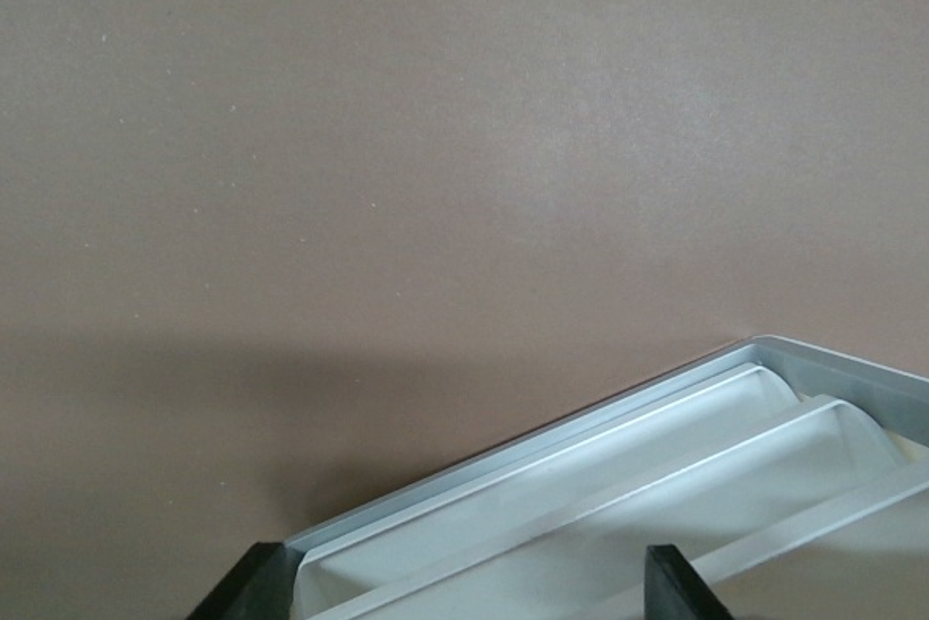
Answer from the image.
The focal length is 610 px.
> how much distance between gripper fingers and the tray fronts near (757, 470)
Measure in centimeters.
12.8
